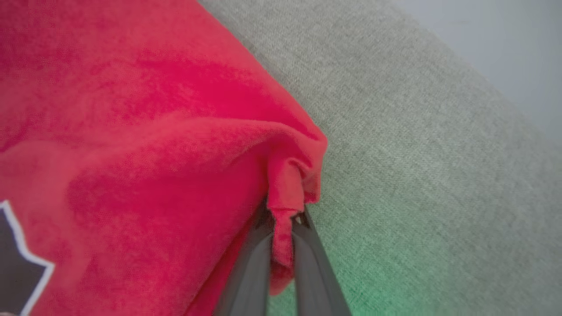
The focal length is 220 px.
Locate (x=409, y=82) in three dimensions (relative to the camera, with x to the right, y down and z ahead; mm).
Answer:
(61, -44, 102)

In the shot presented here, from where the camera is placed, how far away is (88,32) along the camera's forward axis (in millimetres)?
110

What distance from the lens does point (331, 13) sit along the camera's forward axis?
11.0cm

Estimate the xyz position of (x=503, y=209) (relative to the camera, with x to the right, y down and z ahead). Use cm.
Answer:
(9.9, 1.6, 9.2)

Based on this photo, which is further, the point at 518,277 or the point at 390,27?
the point at 390,27

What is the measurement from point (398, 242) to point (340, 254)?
2.5 centimetres

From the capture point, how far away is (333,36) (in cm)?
10.7

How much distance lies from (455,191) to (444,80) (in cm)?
5.4

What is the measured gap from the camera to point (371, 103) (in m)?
0.10

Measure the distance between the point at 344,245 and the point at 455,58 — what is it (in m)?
0.11

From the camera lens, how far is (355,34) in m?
0.11

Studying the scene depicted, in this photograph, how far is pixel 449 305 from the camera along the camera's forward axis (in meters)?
0.09

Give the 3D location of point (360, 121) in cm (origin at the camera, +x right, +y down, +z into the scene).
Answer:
(3.6, -2.4, 9.9)

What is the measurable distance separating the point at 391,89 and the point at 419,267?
0.08 m

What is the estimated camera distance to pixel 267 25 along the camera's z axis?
0.355 ft

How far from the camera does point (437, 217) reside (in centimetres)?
9.1

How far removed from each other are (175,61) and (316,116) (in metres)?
0.07

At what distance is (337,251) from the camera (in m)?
0.09

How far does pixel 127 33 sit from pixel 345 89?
0.12m
